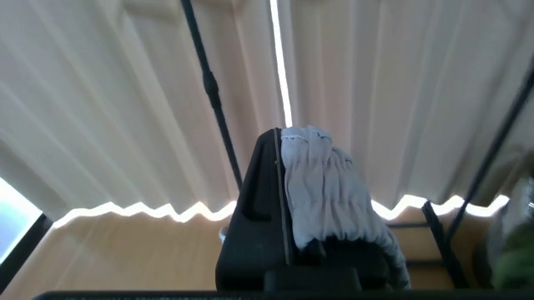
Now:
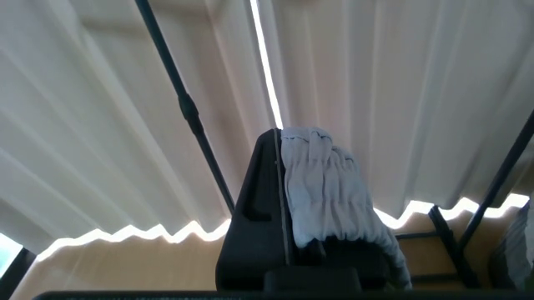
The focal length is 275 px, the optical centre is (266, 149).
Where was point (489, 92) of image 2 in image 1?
[479, 92]
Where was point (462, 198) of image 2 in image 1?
[453, 196]
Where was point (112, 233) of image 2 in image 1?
[123, 207]
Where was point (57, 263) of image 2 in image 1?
[71, 232]
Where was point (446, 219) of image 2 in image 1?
[437, 213]
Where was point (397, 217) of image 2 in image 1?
[391, 208]
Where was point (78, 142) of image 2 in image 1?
[104, 117]
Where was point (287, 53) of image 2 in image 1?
[299, 45]
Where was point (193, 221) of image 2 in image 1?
[200, 202]
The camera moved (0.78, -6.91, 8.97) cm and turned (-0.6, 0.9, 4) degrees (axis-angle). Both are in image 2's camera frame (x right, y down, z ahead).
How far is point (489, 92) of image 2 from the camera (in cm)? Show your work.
Match in image 1: (479, 92)
Lens distortion: small
Corrected for the turn = (479, 92) rotated by (0.6, -0.9, -4) degrees = (468, 75)
Parallax in x = 468 - 489 = -21 px
Pixels from centre = 468 - 266 = 202 px
Depth = (focal length · move right - pixels from centre · move ahead) / parallax = (275 · 0.78 - 202 · 8.97) / (-21) = (214.5 - 1811.94) / (-21) = -1597.44 / (-21) = 76.1 cm
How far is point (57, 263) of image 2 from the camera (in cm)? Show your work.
Match in image 1: (71, 232)
Lens distortion: small
Corrected for the turn = (71, 232) rotated by (0.6, -0.9, -4) degrees = (71, 243)
Parallax in y = 243 - 263 = -20 px
Pixels from centre = 243 - 149 = 94 px
Depth = (focal length · move down - pixels from centre · move ahead) / parallax = (275 · (-6.91) - 94 · 8.97) / (-20) = (-1900.25 - 843.18) / (-20) = -2743.43 / (-20) = 137.2 cm
